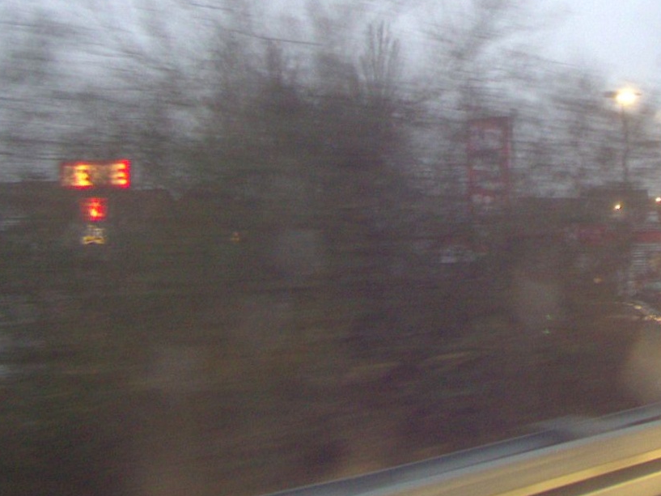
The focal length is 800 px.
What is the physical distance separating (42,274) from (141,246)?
24.9 inches

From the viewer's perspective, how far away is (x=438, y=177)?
21.2ft

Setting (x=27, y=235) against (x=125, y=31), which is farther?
(x=125, y=31)

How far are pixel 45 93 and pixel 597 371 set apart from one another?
451 inches

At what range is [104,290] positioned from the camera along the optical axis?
436 centimetres

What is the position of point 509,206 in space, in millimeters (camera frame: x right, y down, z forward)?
(1368, -299, 5987)

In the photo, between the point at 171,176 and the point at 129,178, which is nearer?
the point at 171,176

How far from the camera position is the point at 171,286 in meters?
3.94

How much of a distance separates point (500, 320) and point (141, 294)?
103 inches

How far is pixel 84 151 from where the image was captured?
173 inches

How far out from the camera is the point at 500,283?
5321mm

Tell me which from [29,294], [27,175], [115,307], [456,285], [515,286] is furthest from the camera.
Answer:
[456,285]

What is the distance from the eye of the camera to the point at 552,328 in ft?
18.2

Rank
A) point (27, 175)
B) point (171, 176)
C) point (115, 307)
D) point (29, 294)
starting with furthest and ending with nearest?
point (27, 175) → point (29, 294) → point (171, 176) → point (115, 307)

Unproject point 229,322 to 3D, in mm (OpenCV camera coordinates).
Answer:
(-457, 334, 3876)

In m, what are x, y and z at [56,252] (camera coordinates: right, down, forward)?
(-1.50, 0.02, 4.72)

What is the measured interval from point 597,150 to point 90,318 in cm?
404

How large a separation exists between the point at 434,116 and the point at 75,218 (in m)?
2.56

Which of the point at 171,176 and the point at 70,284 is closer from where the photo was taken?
the point at 171,176

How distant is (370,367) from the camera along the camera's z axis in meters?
13.6

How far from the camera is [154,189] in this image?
4110 millimetres

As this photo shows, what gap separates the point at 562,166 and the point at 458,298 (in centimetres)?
147

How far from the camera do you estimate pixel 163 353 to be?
37.1ft
